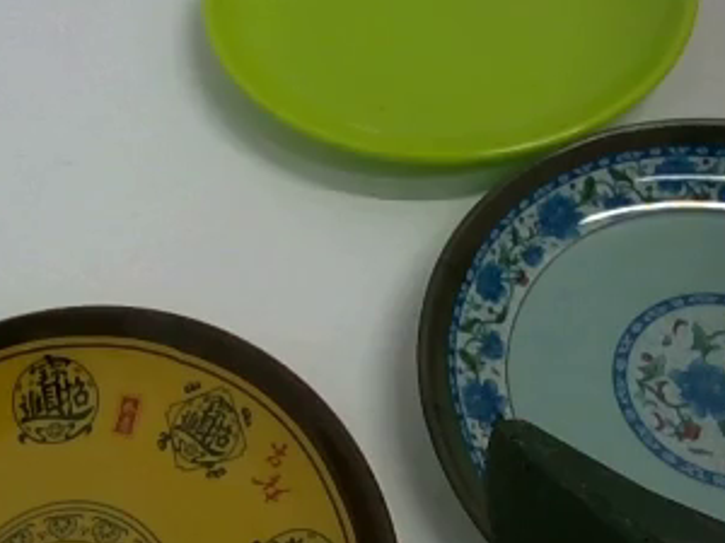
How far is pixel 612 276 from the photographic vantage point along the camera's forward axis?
0.263 meters

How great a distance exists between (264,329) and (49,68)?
5.17 inches

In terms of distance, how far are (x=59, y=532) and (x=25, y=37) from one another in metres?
0.186

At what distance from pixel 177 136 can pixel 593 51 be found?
133 mm

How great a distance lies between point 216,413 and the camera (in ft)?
0.761

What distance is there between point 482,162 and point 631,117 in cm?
5.3

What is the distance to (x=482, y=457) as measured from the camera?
0.224 metres

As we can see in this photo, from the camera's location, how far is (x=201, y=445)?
230 mm

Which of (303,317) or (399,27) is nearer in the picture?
(303,317)

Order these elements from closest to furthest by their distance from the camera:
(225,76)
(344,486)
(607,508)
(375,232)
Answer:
(607,508)
(344,486)
(375,232)
(225,76)

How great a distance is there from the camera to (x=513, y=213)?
0.856ft

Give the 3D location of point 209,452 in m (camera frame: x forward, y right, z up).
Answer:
(0.229, -0.038, -0.045)

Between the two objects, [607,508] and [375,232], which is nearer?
[607,508]

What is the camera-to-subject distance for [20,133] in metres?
0.298

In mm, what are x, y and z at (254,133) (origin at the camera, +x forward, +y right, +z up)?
(297, -34, 43)

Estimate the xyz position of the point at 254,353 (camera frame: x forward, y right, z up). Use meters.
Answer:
(0.235, -0.027, -0.021)

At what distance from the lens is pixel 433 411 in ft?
0.733

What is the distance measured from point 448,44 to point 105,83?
0.371 feet

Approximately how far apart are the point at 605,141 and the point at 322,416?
0.111 m

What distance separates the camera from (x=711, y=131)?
0.269m

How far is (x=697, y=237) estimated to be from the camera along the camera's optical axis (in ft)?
0.883

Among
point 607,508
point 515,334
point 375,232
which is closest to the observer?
point 607,508

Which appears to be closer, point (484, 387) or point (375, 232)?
point (484, 387)
